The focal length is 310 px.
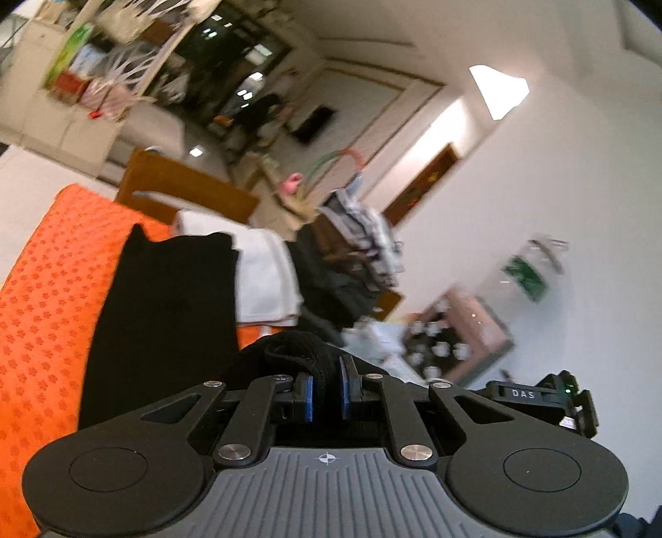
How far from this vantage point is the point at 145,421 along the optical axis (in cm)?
6.6

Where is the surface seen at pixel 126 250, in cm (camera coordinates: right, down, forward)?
(-35.3, -6.4, 46.2)

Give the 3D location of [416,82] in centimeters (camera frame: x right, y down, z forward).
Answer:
(102.0, -232.5, 287.2)

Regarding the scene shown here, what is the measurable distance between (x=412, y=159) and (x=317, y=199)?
1129mm

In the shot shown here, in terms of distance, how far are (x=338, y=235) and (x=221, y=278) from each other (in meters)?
0.275

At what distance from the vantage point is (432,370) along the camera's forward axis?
0.952 m

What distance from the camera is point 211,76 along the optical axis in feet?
13.300

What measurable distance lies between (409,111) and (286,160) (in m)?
1.914

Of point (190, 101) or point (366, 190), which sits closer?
point (366, 190)

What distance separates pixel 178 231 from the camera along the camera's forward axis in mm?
618

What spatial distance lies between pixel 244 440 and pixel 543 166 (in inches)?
58.31

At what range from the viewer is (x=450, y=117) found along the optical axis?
255.7 cm

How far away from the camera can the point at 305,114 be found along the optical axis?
4121 mm

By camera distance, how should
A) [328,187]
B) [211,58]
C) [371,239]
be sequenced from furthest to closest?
1. [211,58]
2. [328,187]
3. [371,239]

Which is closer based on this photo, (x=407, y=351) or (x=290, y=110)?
(x=407, y=351)

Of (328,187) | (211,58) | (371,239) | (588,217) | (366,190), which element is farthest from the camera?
(211,58)

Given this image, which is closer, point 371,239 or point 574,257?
point 371,239

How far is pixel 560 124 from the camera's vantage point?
992 mm

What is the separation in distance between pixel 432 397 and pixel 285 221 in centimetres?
301.8

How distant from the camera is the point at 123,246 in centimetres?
46.6

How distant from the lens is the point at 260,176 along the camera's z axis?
12.411 feet

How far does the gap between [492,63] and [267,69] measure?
4143mm

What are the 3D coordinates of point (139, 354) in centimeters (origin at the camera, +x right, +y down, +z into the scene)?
(-24.6, 8.8, 34.7)
